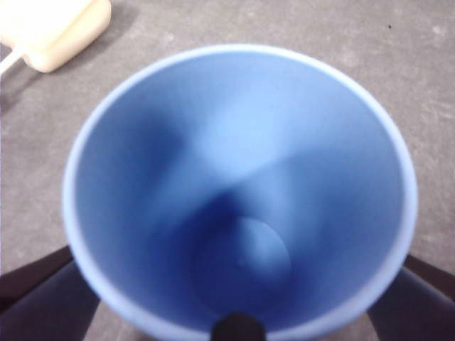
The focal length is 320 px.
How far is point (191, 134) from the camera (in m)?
0.115
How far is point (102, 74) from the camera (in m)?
0.248
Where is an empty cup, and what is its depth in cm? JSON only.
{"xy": [235, 184], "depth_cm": 14.3}
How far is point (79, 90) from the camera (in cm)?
24.0
